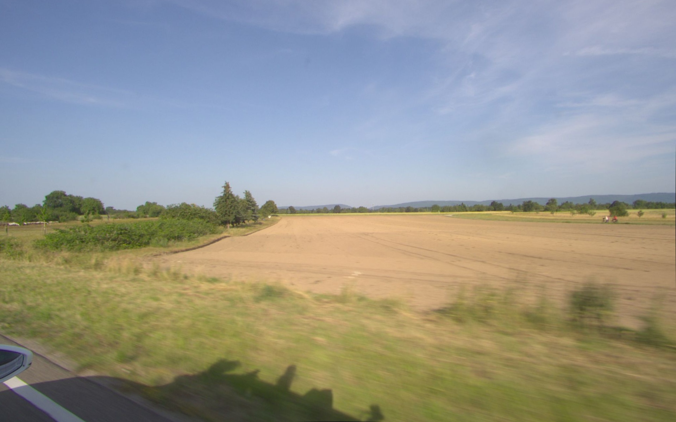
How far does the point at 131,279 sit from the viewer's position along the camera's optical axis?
10.6 m

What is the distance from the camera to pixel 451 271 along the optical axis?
13.4 metres

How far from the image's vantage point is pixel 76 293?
24.7 ft

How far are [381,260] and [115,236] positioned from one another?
18959mm

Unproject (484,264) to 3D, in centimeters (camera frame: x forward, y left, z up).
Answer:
(1525, -643, -199)

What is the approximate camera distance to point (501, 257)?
1799 centimetres

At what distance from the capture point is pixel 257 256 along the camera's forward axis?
70.4 feet

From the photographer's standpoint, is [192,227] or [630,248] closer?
[630,248]

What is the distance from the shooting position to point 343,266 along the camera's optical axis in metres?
15.2

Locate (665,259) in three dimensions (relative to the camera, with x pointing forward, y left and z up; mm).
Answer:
(15656, -14808, -1844)

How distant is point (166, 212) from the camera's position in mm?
46620

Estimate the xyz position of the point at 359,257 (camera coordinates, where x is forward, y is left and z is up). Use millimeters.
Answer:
(18992, -1156, -2115)

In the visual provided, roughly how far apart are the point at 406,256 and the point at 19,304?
51.4 ft

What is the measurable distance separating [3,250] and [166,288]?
17.3 m

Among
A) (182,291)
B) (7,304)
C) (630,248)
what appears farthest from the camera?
(630,248)

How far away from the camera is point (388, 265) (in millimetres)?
15489

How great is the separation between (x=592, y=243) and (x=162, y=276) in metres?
28.9

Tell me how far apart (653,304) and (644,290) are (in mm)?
1681

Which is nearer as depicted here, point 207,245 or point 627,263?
point 627,263

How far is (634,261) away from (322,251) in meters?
16.2

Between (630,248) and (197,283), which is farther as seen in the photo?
(630,248)

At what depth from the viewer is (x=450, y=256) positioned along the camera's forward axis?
1860cm

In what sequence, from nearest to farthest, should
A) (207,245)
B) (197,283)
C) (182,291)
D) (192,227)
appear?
(182,291) → (197,283) → (207,245) → (192,227)
